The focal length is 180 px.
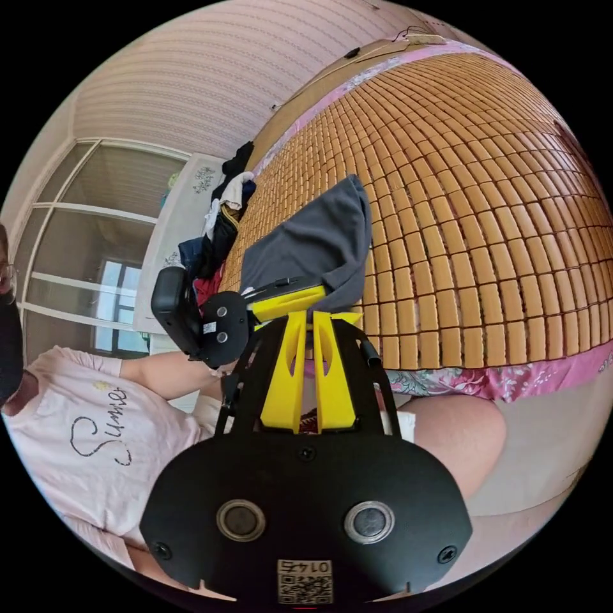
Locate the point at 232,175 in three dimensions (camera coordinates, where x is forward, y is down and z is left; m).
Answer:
(1.087, -1.060, 0.576)

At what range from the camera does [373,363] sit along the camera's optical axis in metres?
0.078

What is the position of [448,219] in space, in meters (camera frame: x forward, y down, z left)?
(0.139, -0.097, -0.151)

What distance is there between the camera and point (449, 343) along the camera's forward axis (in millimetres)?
133

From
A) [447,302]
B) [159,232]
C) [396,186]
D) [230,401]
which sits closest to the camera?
[230,401]

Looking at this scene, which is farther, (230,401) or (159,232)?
(159,232)

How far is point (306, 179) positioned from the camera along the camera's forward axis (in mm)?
359

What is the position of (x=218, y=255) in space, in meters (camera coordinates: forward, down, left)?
(0.733, -0.255, 0.396)

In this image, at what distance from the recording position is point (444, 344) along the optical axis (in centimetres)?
13.7

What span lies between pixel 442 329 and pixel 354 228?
167mm

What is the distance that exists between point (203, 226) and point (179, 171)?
0.726 metres

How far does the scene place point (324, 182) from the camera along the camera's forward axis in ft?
0.993

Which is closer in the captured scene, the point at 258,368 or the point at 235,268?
the point at 258,368

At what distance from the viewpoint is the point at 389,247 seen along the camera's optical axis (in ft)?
0.633

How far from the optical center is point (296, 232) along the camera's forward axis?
32.1 cm

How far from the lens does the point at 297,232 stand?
319mm

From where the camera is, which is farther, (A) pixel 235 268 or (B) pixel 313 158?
(A) pixel 235 268

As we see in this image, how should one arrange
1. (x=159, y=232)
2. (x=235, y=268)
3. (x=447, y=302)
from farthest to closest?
(x=159, y=232)
(x=235, y=268)
(x=447, y=302)

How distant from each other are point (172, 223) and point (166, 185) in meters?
0.600

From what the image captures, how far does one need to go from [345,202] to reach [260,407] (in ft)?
0.880

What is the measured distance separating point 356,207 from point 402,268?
108 millimetres

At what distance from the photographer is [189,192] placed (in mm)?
1122

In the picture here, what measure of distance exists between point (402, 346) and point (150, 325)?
4.686 feet
